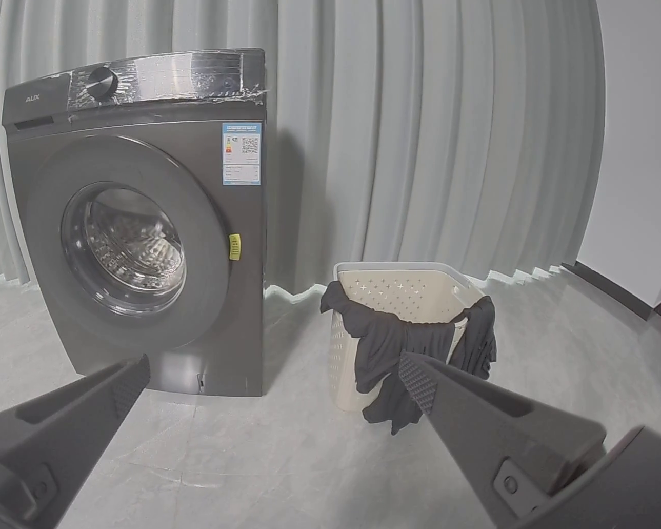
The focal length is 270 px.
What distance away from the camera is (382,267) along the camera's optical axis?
2.646 feet

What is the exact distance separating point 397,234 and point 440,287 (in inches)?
15.73

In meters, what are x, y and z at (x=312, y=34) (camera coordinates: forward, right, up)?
(0.729, -0.023, 0.795)

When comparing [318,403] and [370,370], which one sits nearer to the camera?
[370,370]

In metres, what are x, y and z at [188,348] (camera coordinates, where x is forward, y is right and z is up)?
(0.577, -0.330, -0.212)

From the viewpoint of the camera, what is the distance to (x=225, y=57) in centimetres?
33.2

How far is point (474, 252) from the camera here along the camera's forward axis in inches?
56.16

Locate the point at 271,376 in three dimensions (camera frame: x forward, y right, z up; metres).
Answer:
(0.801, -0.171, -0.353)

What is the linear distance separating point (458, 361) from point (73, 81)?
1.03m

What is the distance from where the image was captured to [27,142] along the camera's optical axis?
0.918 feet

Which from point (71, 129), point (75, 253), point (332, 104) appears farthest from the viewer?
point (332, 104)

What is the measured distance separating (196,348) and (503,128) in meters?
1.56

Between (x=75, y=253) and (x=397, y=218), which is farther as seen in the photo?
(x=397, y=218)

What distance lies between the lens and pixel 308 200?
1.02m

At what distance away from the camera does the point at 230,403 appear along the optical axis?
0.69 meters

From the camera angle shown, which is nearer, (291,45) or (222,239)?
(222,239)

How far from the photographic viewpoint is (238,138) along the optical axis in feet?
1.31

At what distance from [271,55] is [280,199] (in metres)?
0.56

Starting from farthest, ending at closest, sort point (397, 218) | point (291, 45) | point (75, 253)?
1. point (397, 218)
2. point (291, 45)
3. point (75, 253)

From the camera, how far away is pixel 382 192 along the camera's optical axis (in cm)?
112.6

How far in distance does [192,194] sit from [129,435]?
25.36 inches

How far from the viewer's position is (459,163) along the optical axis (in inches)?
45.92

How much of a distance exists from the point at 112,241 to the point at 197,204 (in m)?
0.32
